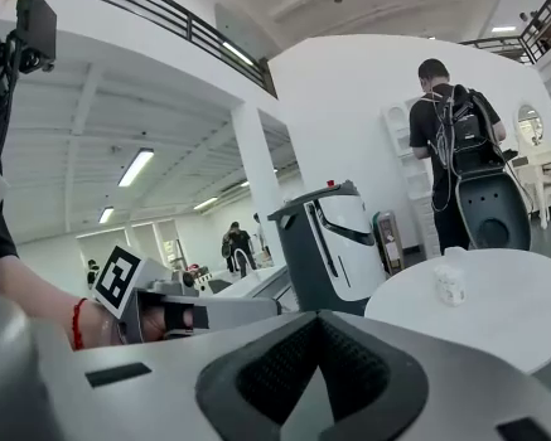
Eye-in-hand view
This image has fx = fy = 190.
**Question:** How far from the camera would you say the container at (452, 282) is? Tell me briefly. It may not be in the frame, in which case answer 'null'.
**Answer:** Approximately 0.27 m.

